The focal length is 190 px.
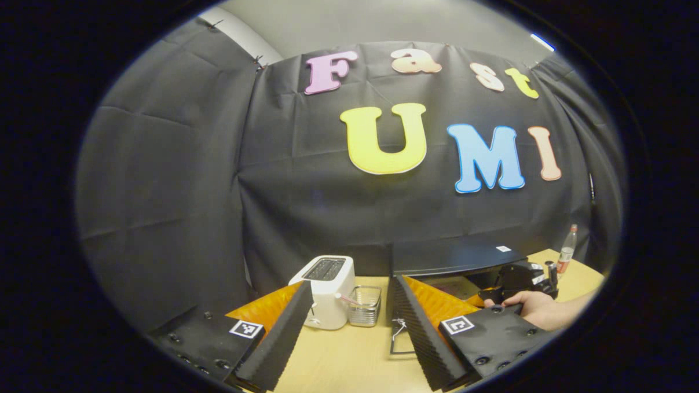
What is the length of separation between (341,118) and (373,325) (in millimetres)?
846

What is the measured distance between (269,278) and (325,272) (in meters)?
0.520

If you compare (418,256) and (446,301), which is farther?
(418,256)

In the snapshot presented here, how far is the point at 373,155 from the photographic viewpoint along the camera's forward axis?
683 mm

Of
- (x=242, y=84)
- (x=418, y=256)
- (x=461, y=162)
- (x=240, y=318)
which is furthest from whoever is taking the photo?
(x=242, y=84)

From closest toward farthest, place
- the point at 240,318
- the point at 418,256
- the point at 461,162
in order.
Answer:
1. the point at 240,318
2. the point at 418,256
3. the point at 461,162

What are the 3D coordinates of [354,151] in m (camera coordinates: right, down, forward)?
(0.018, -0.196, 0.696)

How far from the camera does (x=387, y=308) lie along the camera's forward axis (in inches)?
14.82

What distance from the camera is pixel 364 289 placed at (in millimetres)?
485

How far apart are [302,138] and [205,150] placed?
0.424 m

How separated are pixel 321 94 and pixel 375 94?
0.841 ft

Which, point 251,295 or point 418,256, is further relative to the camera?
point 251,295

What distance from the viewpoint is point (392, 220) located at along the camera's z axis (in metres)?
0.668

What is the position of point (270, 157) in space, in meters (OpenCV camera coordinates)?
(-0.348, -0.197, 0.744)

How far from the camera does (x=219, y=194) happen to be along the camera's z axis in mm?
605

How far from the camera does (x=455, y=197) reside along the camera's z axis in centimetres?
62.2

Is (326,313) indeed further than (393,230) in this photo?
No

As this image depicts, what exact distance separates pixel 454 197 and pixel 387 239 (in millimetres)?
318

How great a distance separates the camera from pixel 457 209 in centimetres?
61.8

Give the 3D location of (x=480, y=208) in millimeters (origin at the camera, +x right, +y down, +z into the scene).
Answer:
(515, 53, 596)

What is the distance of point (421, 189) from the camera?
65.0cm

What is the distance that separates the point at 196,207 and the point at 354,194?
23.78 inches

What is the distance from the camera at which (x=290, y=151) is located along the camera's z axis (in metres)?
0.739
